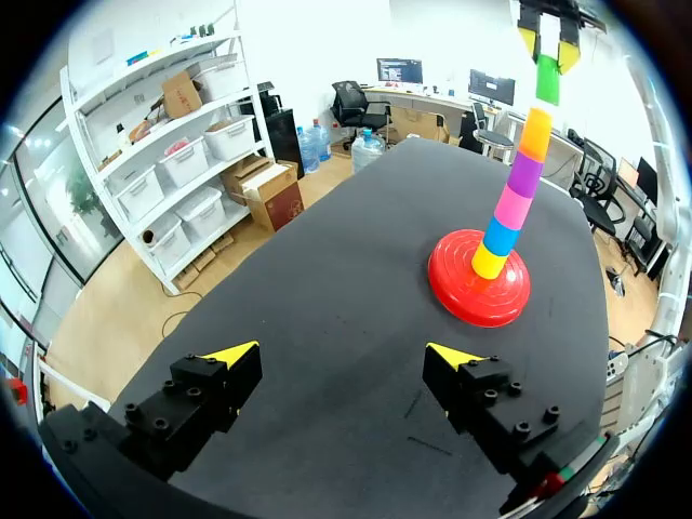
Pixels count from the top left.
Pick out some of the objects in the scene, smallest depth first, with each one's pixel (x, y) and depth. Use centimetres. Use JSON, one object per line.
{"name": "red round base", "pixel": [478, 301], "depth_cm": 26.7}
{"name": "white plastic bin", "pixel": [188, 162], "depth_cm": 101.3}
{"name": "white plastic bin", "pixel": [171, 242], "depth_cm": 114.0}
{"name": "white plastic bin", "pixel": [237, 138], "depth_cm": 115.7}
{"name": "black office chair", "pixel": [492, 140], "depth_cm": 122.6}
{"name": "white plastic bin", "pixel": [202, 211], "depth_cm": 126.8}
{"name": "cardboard box", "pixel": [233, 178], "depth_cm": 138.3}
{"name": "cardboard box", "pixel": [274, 196], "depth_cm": 139.8}
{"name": "cardboard box", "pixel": [205, 257], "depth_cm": 139.9}
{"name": "cardboard box", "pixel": [224, 241], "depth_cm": 149.8}
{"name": "large water bottle", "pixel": [367, 147], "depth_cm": 178.7}
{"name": "large water bottle", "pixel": [320, 135], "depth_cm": 206.8}
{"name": "black office chair", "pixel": [350, 105], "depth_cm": 207.5}
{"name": "large water bottle", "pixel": [309, 157], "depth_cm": 211.2}

